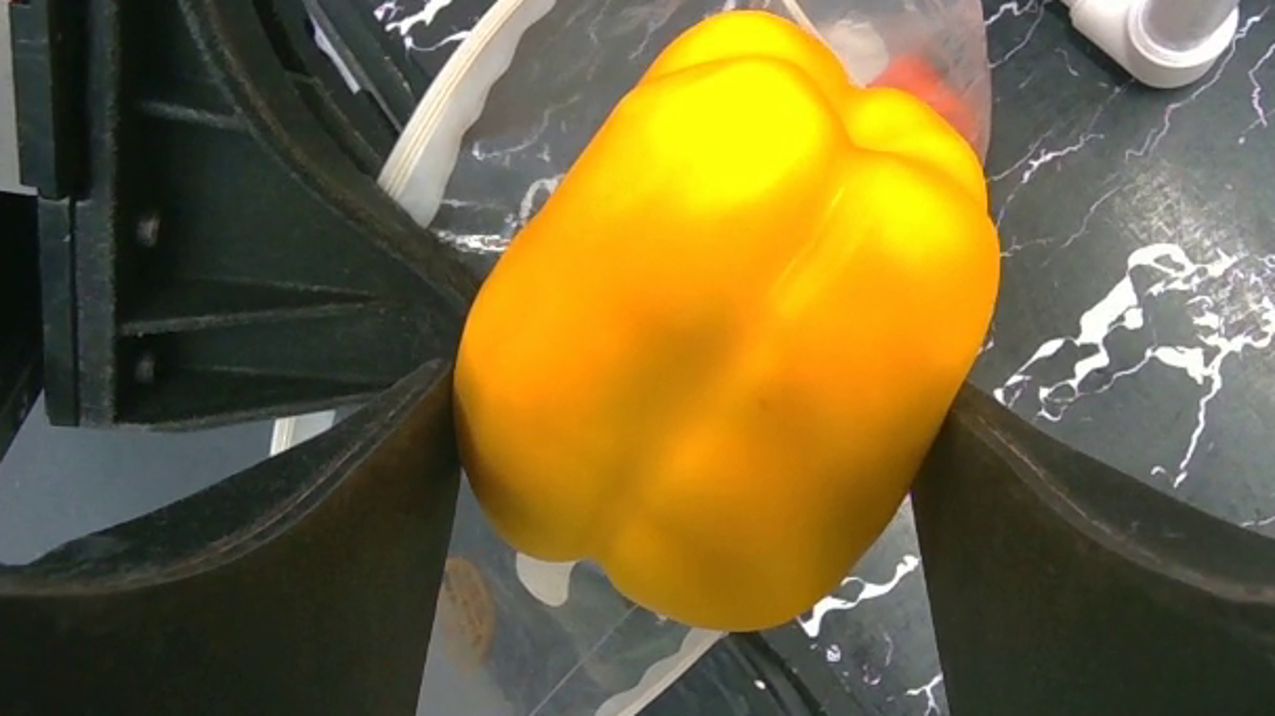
I need the width of the yellow bell pepper at pixel (732,313). In inches, please. Use a full sentence.
Answer: A grasp on the yellow bell pepper at pixel (732,313) requires a jaw opening of about 2.4 inches.
how far away is the yellow bell pepper at pixel (732,313) from the camera in this shot
In inches, please. Use a full sentence.
Answer: The z-distance from the camera to the yellow bell pepper at pixel (732,313) is 4.4 inches.
